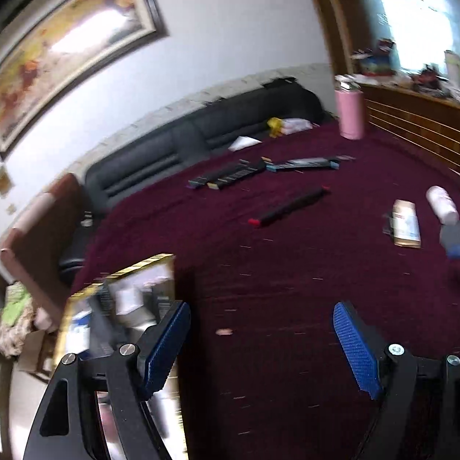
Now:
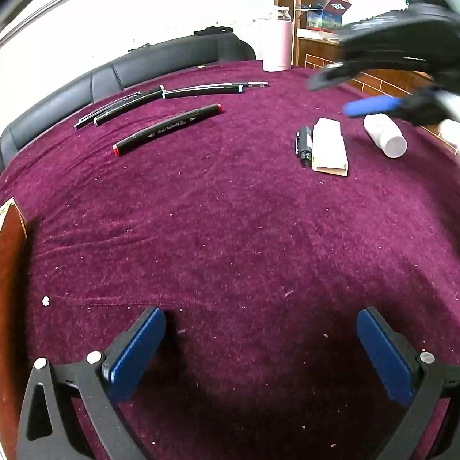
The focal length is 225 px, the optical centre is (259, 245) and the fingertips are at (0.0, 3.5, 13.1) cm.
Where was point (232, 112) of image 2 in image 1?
[336, 193]
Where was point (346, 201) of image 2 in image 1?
[420, 269]
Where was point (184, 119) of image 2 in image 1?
[303, 200]
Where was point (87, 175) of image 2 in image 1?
[236, 240]
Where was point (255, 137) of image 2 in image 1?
[359, 218]
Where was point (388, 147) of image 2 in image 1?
[445, 219]
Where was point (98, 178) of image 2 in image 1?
[249, 245]
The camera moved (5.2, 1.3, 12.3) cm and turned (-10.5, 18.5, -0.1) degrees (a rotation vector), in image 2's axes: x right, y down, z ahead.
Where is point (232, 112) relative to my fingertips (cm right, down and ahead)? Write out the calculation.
Same point in image 1: (336, 193)
Lens distortion: too large to triangulate
Depth ≈ 26.3 cm
Right of the camera ≈ -3.6 cm
Down from the camera ≈ -17.9 cm
From the fingertips = (right, down, depth) − fingertips = (-3.6, -17.9, 26.3) − (0.0, 3.5, 13.1) = (-3.6, -21.4, 13.2) cm
Would the fingertips close on that exact spot? no
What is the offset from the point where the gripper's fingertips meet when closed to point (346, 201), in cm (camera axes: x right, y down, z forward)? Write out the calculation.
Same point in image 1: (420, 269)
Lens distortion: too large to triangulate
Depth ≈ 16.5 cm
Right of the camera ≈ 6.9 cm
Down from the camera ≈ -3.5 cm
From the fingertips = (right, down, depth) − fingertips = (6.9, -3.5, 16.5) − (0.0, 3.5, 13.1) = (6.9, -7.0, 3.4) cm
Would the fingertips close on that exact spot? no
